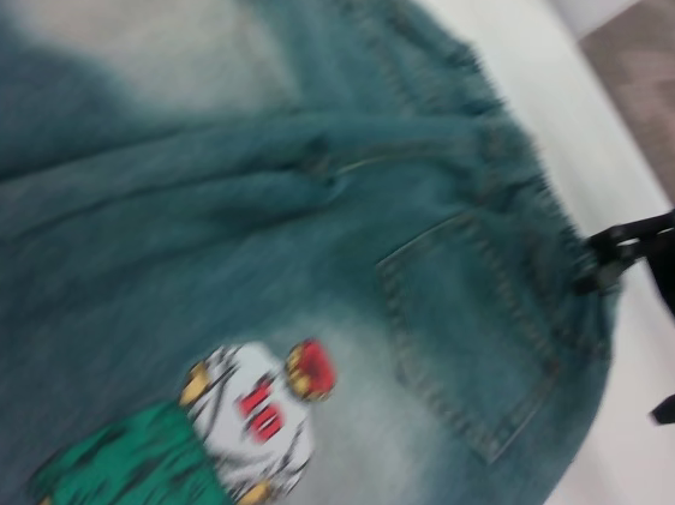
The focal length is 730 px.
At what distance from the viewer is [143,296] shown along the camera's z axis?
262 mm

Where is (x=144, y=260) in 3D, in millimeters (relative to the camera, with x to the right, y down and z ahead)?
(-71, 3, 268)

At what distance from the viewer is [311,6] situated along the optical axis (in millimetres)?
433

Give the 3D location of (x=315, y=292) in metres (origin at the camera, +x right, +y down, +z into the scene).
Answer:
(-0.010, 0.018, 0.330)

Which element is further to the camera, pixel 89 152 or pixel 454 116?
pixel 454 116

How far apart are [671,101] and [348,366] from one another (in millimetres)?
4181

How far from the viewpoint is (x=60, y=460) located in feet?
0.72

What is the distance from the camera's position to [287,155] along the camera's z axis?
0.32 meters

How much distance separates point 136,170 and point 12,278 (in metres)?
0.06

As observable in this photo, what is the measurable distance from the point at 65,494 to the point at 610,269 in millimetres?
394

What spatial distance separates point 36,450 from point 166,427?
0.147 ft

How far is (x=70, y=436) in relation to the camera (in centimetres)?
22.4

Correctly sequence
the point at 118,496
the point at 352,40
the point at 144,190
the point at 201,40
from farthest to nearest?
the point at 352,40 → the point at 201,40 → the point at 144,190 → the point at 118,496

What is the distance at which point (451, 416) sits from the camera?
1.190ft

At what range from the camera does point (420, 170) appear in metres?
0.41

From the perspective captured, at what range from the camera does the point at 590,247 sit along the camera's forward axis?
529mm

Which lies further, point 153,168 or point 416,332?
point 416,332

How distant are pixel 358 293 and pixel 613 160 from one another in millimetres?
489

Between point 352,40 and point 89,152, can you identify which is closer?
point 89,152

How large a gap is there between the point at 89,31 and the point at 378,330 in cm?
18.5

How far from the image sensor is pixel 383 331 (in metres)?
0.35

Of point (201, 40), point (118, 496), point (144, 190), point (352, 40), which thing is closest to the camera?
point (118, 496)

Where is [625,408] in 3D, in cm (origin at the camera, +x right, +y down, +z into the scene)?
(19.7, 10.7, 51.3)
